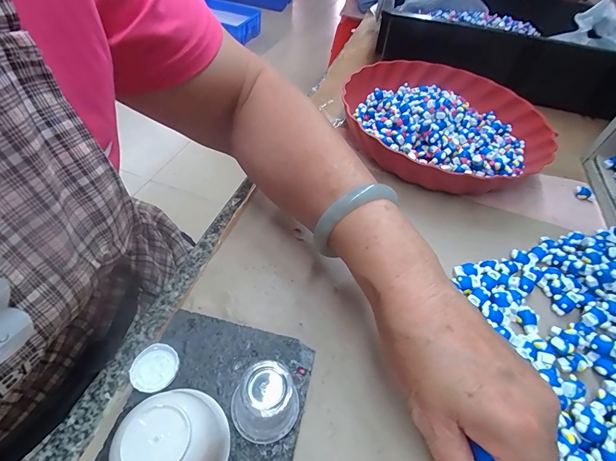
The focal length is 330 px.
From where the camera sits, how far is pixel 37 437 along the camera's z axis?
0.21 meters

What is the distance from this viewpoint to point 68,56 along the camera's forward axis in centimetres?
17.0

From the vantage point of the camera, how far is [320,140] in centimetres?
23.5

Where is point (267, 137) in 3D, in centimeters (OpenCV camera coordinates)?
(-3.1, -7.1, 25.4)

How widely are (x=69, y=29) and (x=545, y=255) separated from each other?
39.3 cm

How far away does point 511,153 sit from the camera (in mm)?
386

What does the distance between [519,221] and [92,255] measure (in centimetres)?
38.1

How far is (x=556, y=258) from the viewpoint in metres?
0.31

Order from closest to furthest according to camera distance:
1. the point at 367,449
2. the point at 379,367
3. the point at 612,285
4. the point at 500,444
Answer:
the point at 500,444 → the point at 367,449 → the point at 379,367 → the point at 612,285

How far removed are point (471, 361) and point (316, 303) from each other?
0.12m

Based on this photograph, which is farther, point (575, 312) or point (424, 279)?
point (575, 312)

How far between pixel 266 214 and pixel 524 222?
269 millimetres

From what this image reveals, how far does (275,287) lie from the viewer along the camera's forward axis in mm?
258

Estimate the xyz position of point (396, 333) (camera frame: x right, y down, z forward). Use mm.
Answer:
(46, 54, 174)

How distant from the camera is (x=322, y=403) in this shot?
0.21 m

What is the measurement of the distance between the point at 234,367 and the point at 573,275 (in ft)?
0.99

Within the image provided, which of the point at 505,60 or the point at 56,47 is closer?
the point at 56,47

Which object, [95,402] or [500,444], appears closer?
[500,444]

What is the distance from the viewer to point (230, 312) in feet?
0.80

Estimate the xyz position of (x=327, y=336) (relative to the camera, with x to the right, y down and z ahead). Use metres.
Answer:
(0.014, 0.077, 0.239)

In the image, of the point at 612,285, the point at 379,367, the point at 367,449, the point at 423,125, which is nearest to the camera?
the point at 367,449

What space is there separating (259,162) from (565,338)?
10.64 inches

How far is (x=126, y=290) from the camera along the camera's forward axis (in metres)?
0.28
